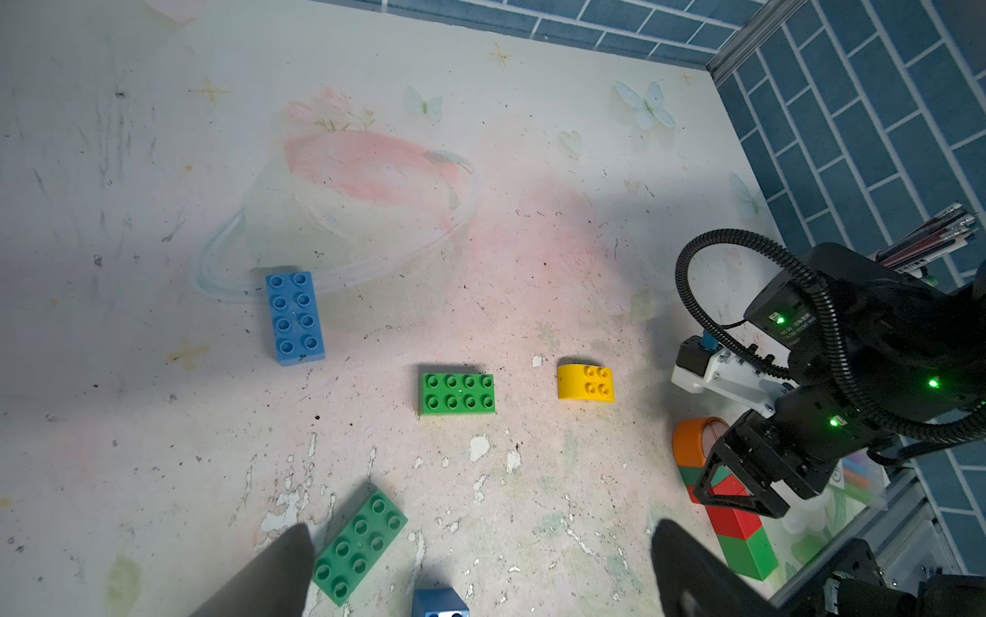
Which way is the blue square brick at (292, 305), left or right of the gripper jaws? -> left
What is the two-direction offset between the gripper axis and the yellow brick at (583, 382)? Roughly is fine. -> right by 10 centimetres and down by 11 centimetres
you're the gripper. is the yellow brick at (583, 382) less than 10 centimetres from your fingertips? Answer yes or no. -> no
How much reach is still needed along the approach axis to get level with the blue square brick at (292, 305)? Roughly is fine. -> approximately 18 centimetres
